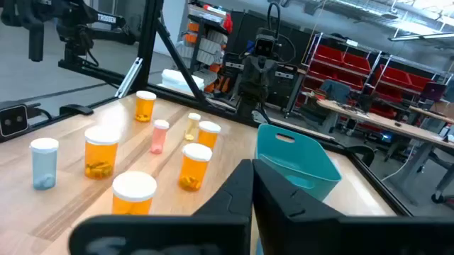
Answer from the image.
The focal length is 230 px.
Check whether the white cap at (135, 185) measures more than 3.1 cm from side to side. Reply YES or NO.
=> YES.
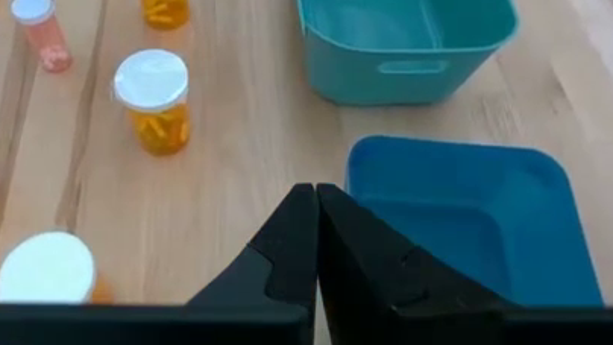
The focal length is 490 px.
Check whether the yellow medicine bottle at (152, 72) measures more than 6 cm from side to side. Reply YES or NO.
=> NO.
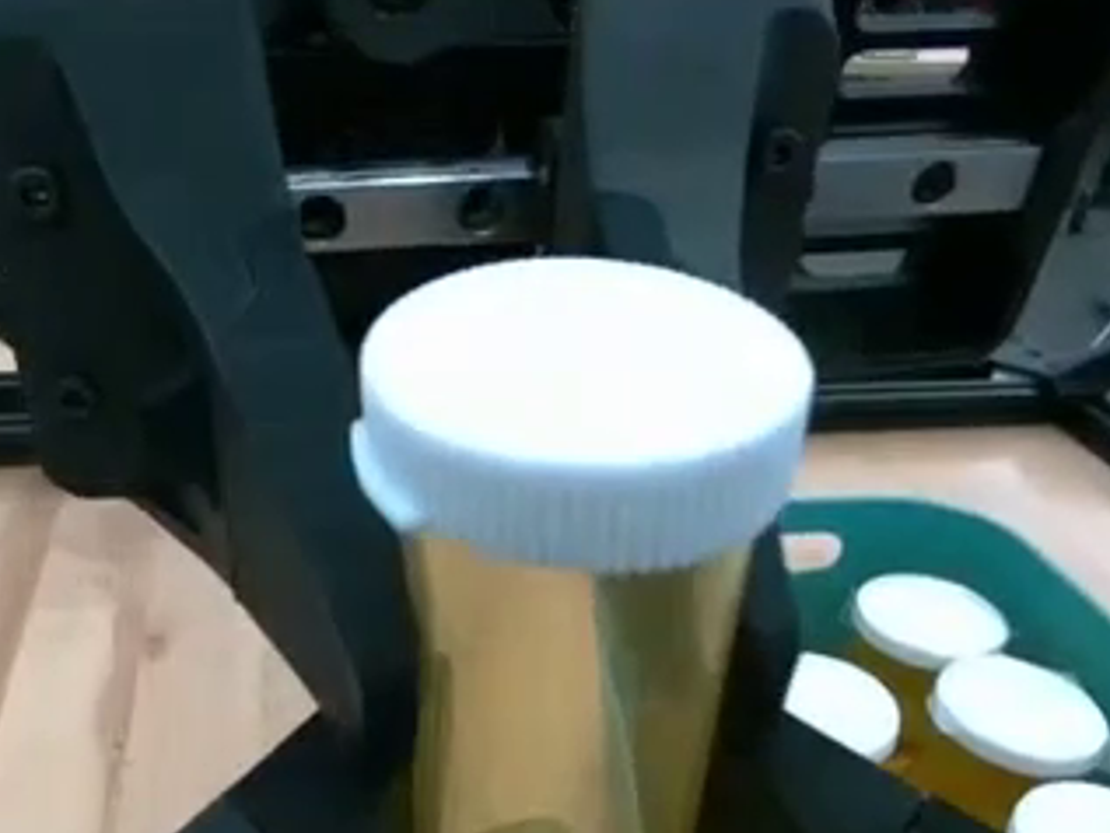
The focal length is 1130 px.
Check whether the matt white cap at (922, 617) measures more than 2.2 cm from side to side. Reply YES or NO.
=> YES.
